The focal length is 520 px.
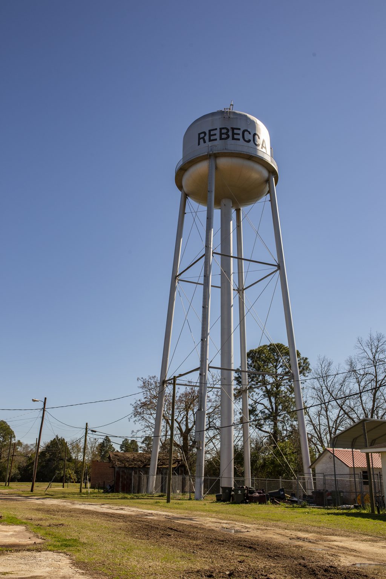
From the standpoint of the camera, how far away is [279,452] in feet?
137

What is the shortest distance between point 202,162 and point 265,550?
2040 cm

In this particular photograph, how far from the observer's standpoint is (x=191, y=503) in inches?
890

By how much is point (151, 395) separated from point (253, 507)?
1954cm

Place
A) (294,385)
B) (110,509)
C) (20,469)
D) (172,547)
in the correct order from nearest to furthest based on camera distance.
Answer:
(172,547) < (110,509) < (294,385) < (20,469)

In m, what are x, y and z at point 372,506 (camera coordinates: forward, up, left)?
(18.67, -7.85, -6.47)

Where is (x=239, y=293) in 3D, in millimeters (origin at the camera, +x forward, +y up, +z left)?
(28969, -243, -2630)

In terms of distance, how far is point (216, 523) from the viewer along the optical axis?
14.2 metres

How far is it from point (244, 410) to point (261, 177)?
1225 centimetres

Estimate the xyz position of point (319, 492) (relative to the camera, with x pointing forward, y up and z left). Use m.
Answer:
(22.89, -9.00, -5.58)

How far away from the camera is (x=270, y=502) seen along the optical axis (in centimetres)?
2411

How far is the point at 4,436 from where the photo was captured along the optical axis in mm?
70188

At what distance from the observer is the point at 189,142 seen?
27.4 meters

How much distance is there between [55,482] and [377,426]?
56002 mm

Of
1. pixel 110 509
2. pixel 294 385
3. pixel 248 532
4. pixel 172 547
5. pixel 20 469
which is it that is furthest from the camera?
pixel 20 469

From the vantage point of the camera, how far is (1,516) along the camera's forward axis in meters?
13.9

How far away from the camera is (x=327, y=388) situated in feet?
143

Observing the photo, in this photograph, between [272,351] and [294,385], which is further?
[272,351]

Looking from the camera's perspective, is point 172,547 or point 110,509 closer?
point 172,547

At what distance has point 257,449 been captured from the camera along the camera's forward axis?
142ft

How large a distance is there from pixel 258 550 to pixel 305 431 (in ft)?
48.2

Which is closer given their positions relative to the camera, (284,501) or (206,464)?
(284,501)

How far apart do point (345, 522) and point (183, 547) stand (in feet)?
26.5
